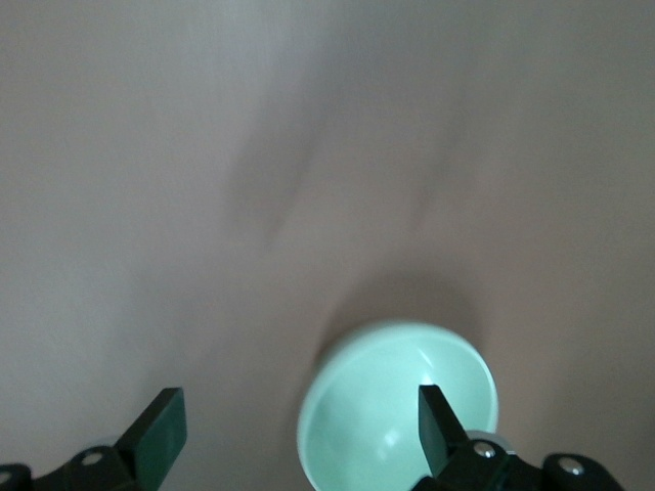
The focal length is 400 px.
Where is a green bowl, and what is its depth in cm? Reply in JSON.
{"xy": [358, 421], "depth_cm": 27.0}
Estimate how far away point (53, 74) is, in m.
0.219
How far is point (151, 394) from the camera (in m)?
0.264
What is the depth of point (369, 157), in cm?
26.7
